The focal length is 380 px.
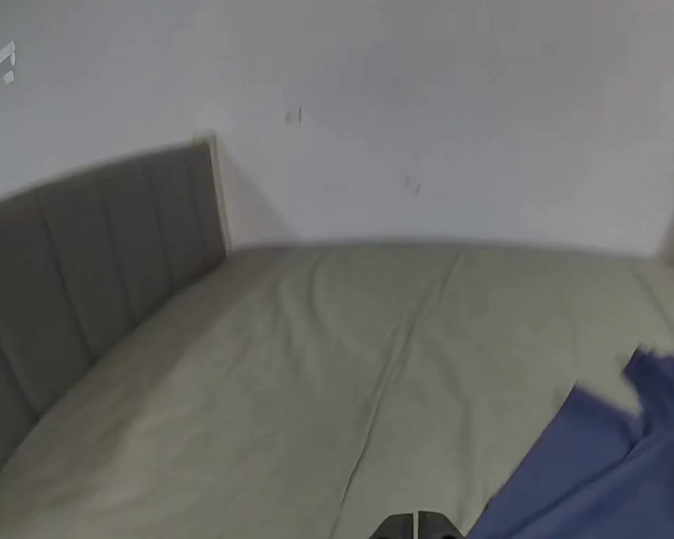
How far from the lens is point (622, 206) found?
93.4cm

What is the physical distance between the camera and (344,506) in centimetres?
30.7

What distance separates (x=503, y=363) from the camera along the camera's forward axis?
49.3 centimetres

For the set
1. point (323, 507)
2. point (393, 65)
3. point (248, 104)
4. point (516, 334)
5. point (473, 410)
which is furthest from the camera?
point (248, 104)

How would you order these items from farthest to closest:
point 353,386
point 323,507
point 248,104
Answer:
point 248,104 > point 353,386 > point 323,507

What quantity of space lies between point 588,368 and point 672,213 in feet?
2.872

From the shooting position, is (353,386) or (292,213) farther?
(292,213)

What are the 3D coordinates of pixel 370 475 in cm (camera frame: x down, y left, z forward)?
(20.2, -2.8, 34.0)

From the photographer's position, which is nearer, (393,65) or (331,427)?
(331,427)

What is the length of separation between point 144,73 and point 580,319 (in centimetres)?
141.8

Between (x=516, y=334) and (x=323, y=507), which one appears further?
(x=516, y=334)

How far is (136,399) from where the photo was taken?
1.679ft

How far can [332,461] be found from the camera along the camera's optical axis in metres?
0.364

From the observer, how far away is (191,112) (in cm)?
113.2

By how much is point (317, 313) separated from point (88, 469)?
1.494 feet

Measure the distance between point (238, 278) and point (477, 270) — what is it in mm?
569

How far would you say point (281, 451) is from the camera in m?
0.385

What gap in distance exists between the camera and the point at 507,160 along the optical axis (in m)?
0.986

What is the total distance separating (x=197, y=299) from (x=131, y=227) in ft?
0.720

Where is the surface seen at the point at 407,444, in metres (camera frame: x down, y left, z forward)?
(0.186, -0.072, 0.373)

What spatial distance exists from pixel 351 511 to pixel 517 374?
29.9 centimetres

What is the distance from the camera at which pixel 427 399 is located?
0.438 meters

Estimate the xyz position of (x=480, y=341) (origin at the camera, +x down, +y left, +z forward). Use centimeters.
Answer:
(10.7, -21.9, 55.2)
